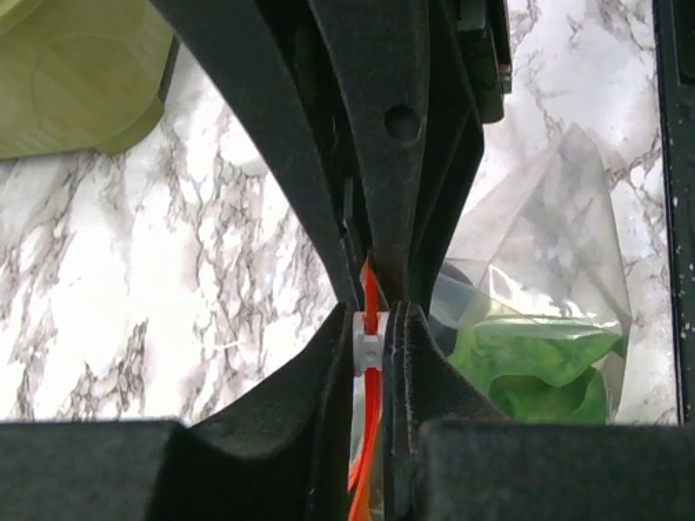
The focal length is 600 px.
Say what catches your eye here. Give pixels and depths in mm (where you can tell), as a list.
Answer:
- green lettuce (531,367): 190 mm
- orange-red zipper (366,456)

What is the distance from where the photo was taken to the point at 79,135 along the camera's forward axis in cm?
52.0

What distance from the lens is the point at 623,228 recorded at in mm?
387

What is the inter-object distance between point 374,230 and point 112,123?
0.440m

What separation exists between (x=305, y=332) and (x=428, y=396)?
34.5 centimetres

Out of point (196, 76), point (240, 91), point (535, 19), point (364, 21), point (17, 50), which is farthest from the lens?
point (196, 76)

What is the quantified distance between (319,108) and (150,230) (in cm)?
40.9

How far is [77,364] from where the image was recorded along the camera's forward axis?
480mm

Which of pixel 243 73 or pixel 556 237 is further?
pixel 556 237

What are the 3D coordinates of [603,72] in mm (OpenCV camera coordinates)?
(197, -145, 438)

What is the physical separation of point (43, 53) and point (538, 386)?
0.414 m

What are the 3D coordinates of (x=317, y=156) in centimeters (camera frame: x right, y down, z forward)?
(-0.6, -2.4, 13.6)

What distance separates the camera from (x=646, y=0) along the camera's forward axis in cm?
45.1

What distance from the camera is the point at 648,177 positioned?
15.53 inches

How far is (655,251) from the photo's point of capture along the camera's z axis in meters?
0.374

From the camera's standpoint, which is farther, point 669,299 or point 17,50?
point 17,50

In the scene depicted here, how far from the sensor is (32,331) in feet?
1.663

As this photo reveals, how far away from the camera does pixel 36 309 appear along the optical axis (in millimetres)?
515
